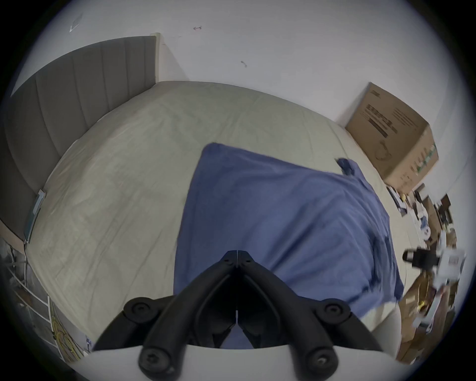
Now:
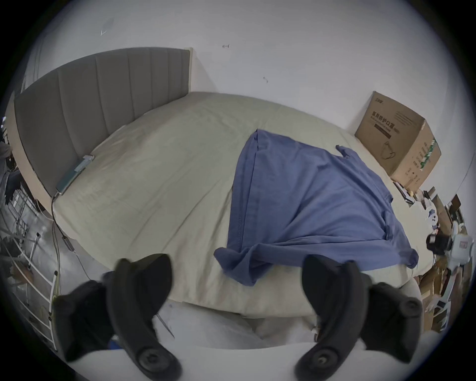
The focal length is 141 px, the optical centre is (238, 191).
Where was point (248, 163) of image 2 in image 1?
[198, 203]
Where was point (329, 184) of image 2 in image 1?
[316, 224]
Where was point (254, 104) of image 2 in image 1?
[228, 95]
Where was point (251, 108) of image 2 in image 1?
[222, 101]
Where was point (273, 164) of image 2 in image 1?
[236, 202]
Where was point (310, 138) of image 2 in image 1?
[294, 141]
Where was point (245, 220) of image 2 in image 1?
hidden
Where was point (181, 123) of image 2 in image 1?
[127, 135]
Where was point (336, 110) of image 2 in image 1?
[326, 100]
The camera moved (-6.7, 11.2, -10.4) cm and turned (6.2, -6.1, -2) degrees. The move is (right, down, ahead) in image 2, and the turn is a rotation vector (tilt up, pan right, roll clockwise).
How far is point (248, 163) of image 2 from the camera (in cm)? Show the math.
In image 1: (198, 203)
Lens distortion: small
With the camera's turn undone = (198, 203) rotated by (-6.2, 6.1, 2) degrees = (213, 217)
Disparity in y = 217 − 163 = 54 px
Pixels from centre = 217 − 191 = 26 px
Depth = (focal length × move down − pixels from centre × move ahead) / disparity = (141 × 11.2 − 26 × (-10.4)) / 54 = (1579.2 − (-270.4)) / 54 = 1849.6 / 54 = 34.3 cm
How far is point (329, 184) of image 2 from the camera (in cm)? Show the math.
In image 1: (316, 224)
Lens distortion: too large to triangulate
Estimated depth ≈ 32.1 cm
